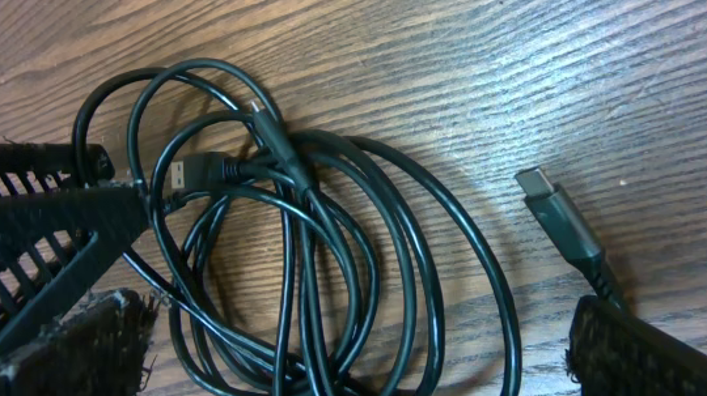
[request] From the fingertips, how far forward (along the gripper axis) is the small plug seen at (551, 207) in cm?
[reply] 2.7
[request] How far do the fingertips need to slide left or right to match up with the small plug seen at (551, 207) in cm?
[reply] right by 5.0
[request] Which direction, up or down in its own view, must the hand go to point right at the small plug seen at (551, 207)?
[reply] up
